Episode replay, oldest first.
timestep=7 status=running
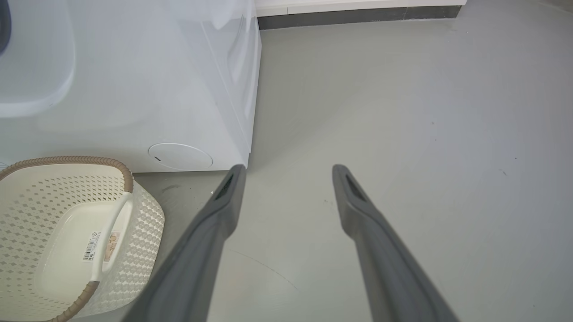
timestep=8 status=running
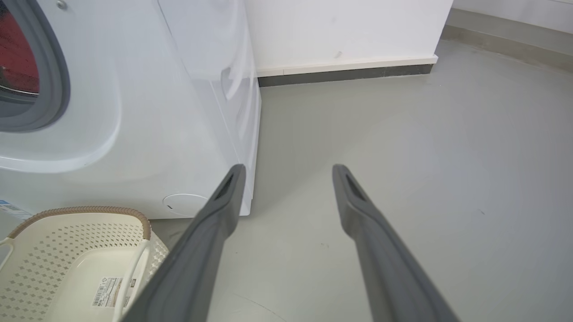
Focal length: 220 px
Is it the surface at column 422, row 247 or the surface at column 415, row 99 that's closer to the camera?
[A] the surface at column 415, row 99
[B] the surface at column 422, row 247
B
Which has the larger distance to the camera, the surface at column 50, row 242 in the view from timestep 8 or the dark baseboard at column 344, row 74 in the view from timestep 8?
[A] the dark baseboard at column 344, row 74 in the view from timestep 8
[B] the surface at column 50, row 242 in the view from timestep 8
A
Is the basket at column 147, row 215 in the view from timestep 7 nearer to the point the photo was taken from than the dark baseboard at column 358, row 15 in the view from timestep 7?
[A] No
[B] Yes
B
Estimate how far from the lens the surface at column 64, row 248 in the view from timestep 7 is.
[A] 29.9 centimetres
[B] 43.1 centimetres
B
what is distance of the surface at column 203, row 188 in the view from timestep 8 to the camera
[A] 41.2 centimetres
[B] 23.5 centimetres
A
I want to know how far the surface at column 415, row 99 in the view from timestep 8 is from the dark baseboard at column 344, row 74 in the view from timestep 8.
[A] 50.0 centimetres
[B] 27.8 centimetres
B
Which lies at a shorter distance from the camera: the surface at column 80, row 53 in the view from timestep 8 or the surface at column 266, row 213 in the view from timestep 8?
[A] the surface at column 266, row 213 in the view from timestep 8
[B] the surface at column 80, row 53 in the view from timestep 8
B
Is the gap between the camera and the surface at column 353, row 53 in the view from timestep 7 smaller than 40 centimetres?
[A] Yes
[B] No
B
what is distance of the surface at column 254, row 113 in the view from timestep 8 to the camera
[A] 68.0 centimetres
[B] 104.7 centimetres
A
